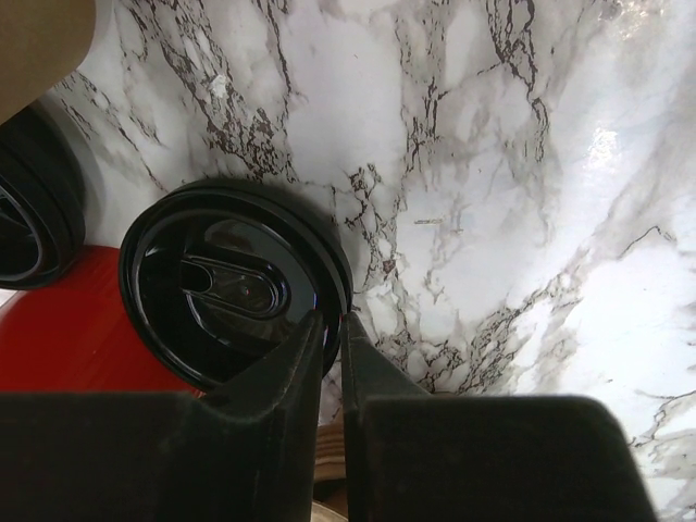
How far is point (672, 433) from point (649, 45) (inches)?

8.3 in.

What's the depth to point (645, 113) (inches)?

5.0 in.

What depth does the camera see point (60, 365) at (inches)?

6.6 in.

